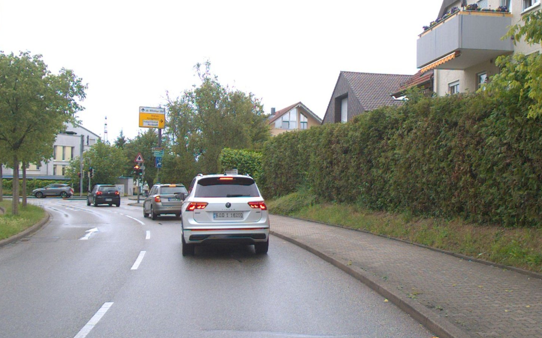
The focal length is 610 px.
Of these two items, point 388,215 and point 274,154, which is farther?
point 274,154

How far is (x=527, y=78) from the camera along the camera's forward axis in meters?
10.5

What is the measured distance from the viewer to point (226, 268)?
11.1 meters

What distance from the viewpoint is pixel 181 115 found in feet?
144

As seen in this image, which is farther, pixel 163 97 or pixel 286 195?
pixel 163 97

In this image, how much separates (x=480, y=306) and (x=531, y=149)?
155 inches

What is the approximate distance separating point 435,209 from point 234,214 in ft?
16.2

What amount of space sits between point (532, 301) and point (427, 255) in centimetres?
421

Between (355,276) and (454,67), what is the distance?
1807cm

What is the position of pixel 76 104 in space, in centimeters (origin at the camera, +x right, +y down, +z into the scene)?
(-716, -225, 2268)

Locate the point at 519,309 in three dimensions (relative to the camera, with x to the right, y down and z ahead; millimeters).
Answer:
(2727, 1473, 6560)

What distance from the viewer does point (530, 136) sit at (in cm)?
977

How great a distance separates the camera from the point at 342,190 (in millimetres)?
21374

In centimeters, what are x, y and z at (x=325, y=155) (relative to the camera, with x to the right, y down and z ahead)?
(199, -49, 2216)

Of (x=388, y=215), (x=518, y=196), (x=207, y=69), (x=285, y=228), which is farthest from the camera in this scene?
(x=207, y=69)

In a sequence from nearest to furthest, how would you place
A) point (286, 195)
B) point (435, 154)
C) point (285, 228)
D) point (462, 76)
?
point (435, 154)
point (285, 228)
point (462, 76)
point (286, 195)

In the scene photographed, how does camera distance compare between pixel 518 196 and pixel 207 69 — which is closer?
pixel 518 196

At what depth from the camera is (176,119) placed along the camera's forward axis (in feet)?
145

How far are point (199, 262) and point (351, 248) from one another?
320cm

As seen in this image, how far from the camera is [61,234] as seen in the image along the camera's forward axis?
61.0 feet

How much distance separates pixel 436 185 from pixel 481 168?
2.06m

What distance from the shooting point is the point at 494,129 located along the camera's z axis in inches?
436

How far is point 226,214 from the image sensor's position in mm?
11956
